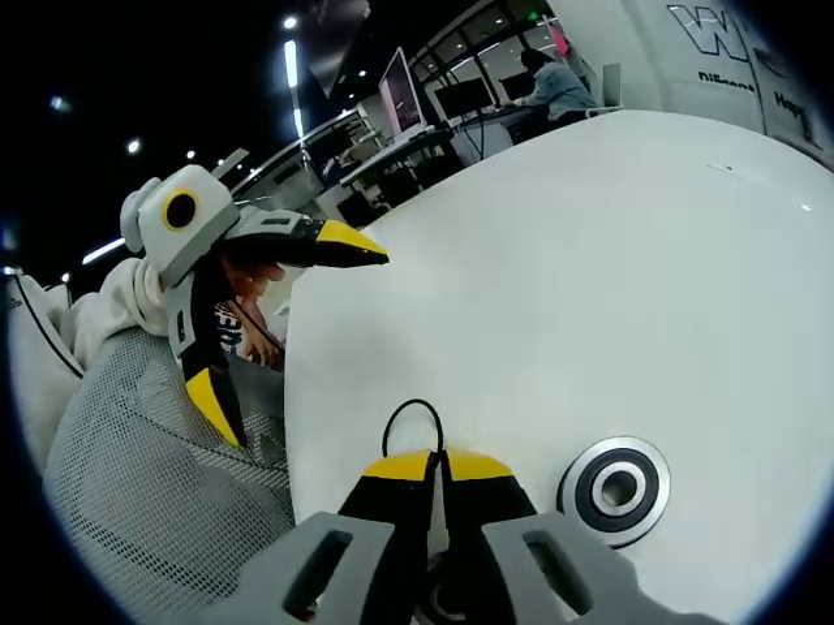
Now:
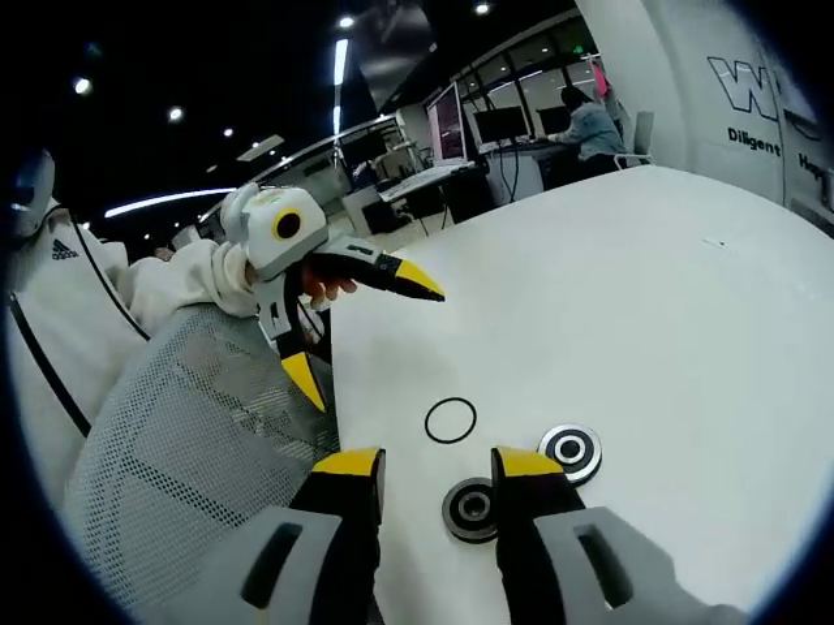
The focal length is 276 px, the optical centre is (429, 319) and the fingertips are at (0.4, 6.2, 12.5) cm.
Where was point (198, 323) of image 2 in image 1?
[128, 352]
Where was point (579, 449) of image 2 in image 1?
[636, 488]
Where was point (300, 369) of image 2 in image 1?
[203, 390]
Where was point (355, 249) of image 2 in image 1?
[271, 222]
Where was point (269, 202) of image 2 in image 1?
[159, 190]
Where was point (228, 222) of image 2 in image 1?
[124, 224]
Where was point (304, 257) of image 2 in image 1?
[212, 247]
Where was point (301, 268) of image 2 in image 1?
[221, 264]
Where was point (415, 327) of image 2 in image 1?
[371, 311]
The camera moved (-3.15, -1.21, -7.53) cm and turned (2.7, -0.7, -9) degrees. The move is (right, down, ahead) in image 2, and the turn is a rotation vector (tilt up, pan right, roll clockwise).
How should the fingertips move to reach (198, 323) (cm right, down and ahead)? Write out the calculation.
Same point in image 1: (128, 352)
Lens distortion: too large to triangulate
Depth ≈ 21.1 cm
Right of the camera ≈ -23.7 cm
Down from the camera ≈ 0.4 cm
Offset = (right, down, depth) - fingertips = (-23.7, 0.4, 21.1) - (0.4, 6.2, 12.5) = (-24.1, -5.8, 8.6) cm
Between the fingers? no
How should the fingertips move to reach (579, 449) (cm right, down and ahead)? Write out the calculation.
Same point in image 1: (636, 488)
Lens distortion: too large to triangulate
Depth ≈ 13.5 cm
Right of the camera ≈ 9.0 cm
Down from the camera ≈ 7.8 cm
Offset = (right, down, depth) - fingertips = (9.0, 7.8, 13.5) - (0.4, 6.2, 12.5) = (8.6, 1.6, 1.0) cm
Between the fingers? no
